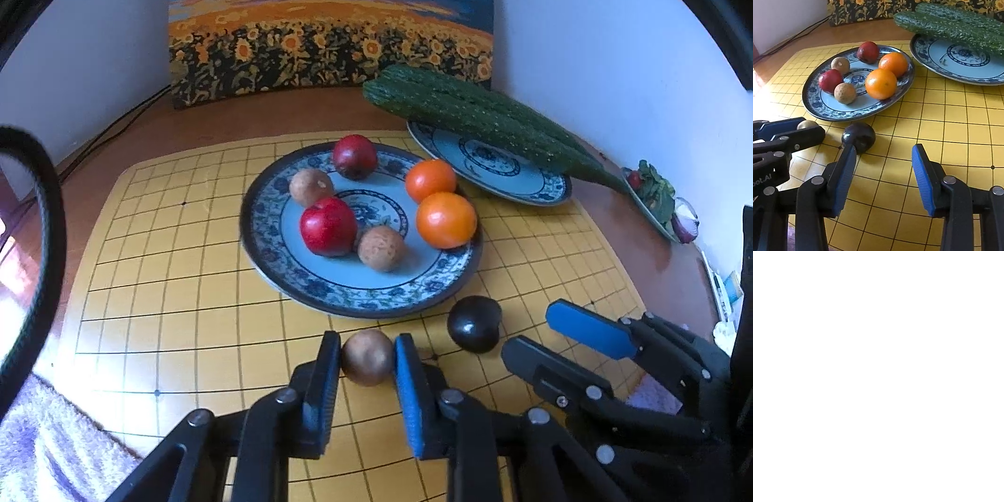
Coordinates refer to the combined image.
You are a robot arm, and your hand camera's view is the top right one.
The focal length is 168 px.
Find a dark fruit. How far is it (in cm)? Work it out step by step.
Location: (858, 136)
Edge pixels: (844, 129), (873, 145)
Apparent size = sqrt((873 - 844)^2 + (145 - 129)^2) = 33 px
Real size ≈ 2.7 cm
Depth = focal length * real size / apparent size = 168 * 2.7 / 33 = 13.7 cm
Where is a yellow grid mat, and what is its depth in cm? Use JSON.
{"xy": [966, 118], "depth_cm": 15.2}
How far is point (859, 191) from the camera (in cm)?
12.2
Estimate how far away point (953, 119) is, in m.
0.155
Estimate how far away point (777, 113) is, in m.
0.208
